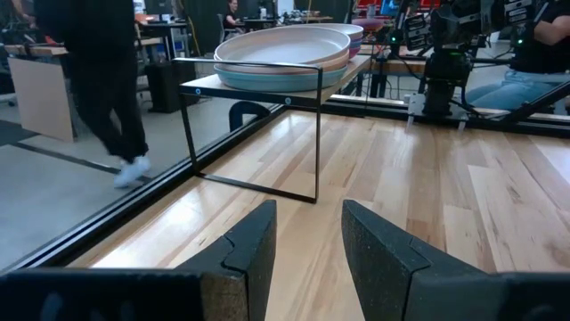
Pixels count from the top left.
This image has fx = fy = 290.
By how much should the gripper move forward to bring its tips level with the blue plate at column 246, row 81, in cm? Estimated 26.1 cm.
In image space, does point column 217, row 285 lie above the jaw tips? No.
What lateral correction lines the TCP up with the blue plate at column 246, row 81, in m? Roughly 0.060 m to the left for the blue plate at column 246, row 81.
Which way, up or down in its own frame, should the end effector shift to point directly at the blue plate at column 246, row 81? In the tool frame, pointing straight at the blue plate at column 246, row 81 requires the gripper to move up.
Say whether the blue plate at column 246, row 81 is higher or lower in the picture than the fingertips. In the picture, the blue plate at column 246, row 81 appears higher than the fingertips.
